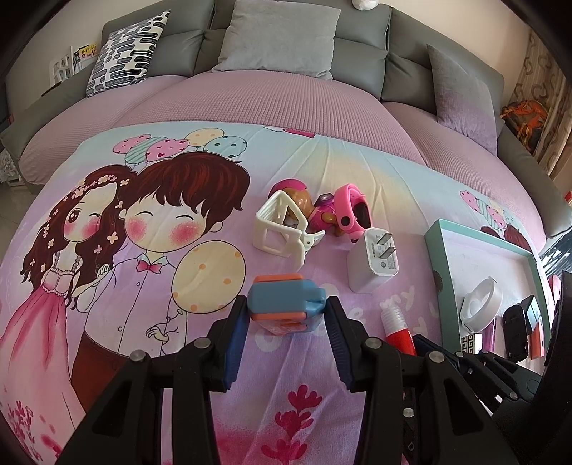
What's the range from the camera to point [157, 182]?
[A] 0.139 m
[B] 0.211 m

B

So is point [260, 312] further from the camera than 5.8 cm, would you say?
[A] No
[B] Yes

B

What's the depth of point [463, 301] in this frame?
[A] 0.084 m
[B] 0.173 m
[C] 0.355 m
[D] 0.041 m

B

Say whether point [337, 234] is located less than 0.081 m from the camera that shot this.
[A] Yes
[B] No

B

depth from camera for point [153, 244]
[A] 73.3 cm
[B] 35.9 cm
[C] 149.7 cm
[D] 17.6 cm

D

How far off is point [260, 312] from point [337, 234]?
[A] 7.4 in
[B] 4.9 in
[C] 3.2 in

B

